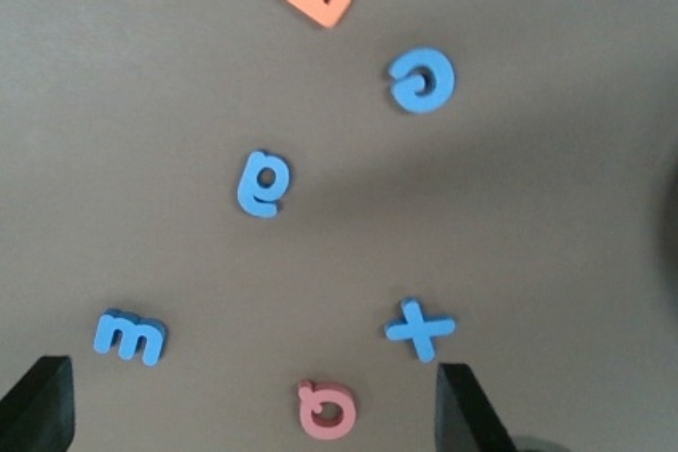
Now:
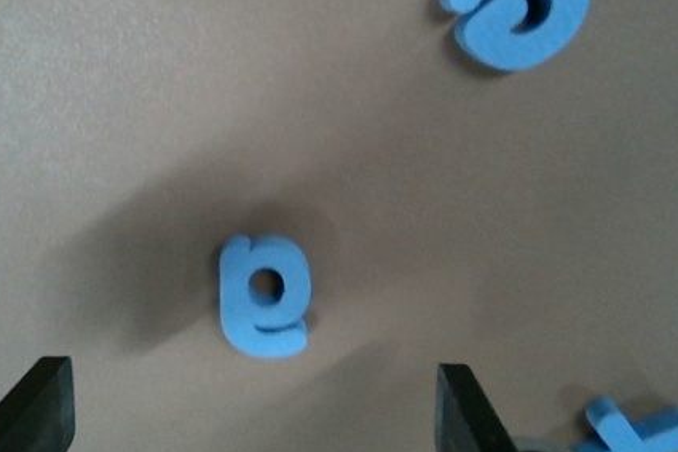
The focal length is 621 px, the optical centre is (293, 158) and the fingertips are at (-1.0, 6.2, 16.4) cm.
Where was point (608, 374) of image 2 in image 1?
[418, 285]
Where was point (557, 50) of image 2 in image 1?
[434, 108]
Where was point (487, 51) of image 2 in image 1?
[402, 100]
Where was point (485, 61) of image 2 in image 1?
[401, 104]
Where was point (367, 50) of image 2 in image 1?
[350, 82]
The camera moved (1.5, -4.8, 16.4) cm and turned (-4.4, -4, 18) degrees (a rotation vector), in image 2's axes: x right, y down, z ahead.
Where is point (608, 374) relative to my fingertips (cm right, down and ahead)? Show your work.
In image 1: (418, 285)
Lens distortion: small
Without the rotation = (418, 285) rotated by (4.4, 4, -18) degrees = (488, 187)
Parallax in y = 187 − 374 = -187 px
Pixels from centre = 187 − 158 = 29 px
Depth = (focal length × move down − pixels from centre × move ahead) / parallax = (621 × (-4.8) − 29 × 16.4) / (-187) = (-2980.8 − 475.6) / (-187) = -3456.4 / (-187) = 18.5 cm
Right of the camera = (x − centre x) × depth / focal length = (608 − 293) × 18.5 / 621 = 9.4 cm
Down from the camera = (y − centre y) × depth / focal length = (374 − 158) × 18.5 / 621 = 6.4 cm
Offset = (right, down, depth) − fingertips = (9.4, 6.4, 18.5) − (-1.0, 6.2, 16.4) = (10.4, 0.2, 2.1) cm
Is that point where the fingertips would close? no
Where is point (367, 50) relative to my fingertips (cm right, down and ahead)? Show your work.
In image 1: (350, 82)
Lens distortion: small
Without the rotation = (350, 82) rotated by (4.4, 4, -18) degrees = (360, 12)
Parallax in y = 12 − 50 = -38 px
Pixels from centre = 12 − 158 = -146 px
Depth = (focal length × move down − pixels from centre × move ahead) / parallax = (621 × (-4.8) − (-146) × 16.4) / (-38) = (-2980.8 − (-2394.4)) / (-38) = -586.4 / (-38) = 15.4 cm
Right of the camera = (x − centre x) × depth / focal length = (367 − 293) × 15.4 / 621 = 1.8 cm
Down from the camera = (y − centre y) × depth / focal length = (50 − 158) × 15.4 / 621 = -2.7 cm
Offset = (right, down, depth) − fingertips = (1.8, -2.7, 15.4) − (-1.0, 6.2, 16.4) = (2.8, -8.9, -1.0) cm
Is that point where the fingertips would close? no
